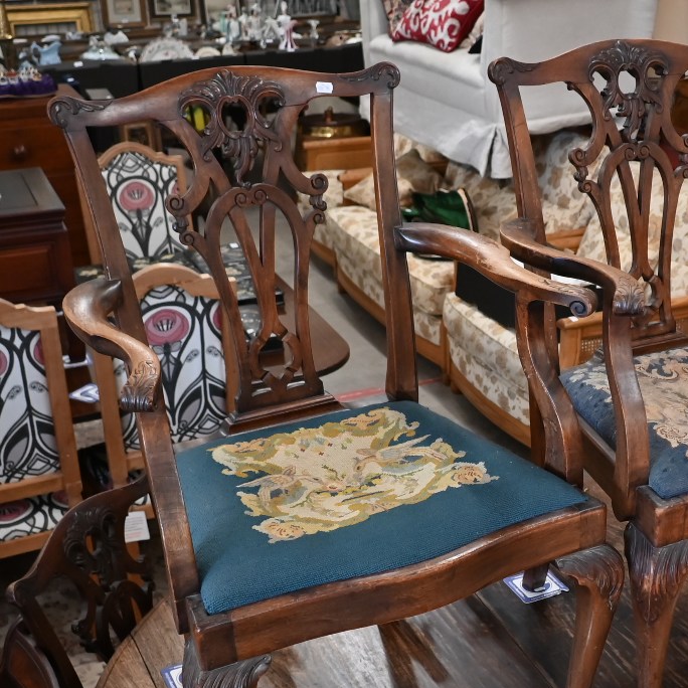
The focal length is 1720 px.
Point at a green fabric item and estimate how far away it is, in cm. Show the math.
Pixel: (443, 208)
Edge pixels: (403, 207), (474, 212)
Size in pixels = √((474 − 403)² + (212 − 207)²) = 71 px
True size ≈ 20.0 cm
Depth = focal length × true size / size in pixels = 1720 × 20.0 / 71 = 484.5 cm
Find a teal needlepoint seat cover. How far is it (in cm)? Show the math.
Pixel: (350, 498)
Edge pixels: (190, 522), (573, 486)
Size in pixels = √((573 − 190)² + (522 − 486)²) = 385 px
True size ≈ 48.0 cm
Depth = focal length × true size / size in pixels = 1720 × 48.0 / 385 = 214.4 cm
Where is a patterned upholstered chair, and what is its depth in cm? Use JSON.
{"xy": [315, 456], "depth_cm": 227.4}
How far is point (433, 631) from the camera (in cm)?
246.9
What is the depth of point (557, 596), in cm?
255.6
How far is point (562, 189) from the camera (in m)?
4.539
